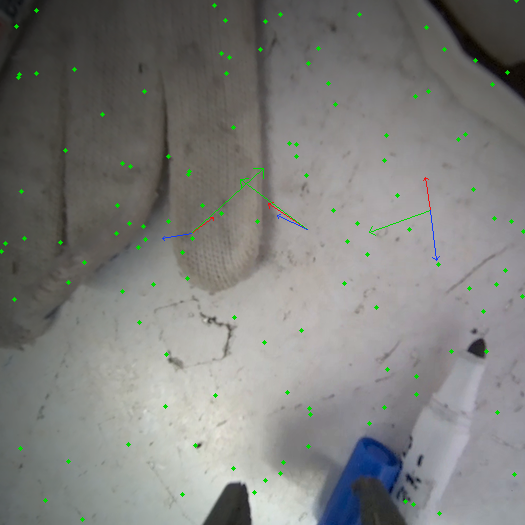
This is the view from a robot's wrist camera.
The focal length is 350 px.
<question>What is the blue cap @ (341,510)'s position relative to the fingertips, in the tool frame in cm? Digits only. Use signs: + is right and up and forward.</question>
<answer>[1.3, -1.0, 0.3]</answer>
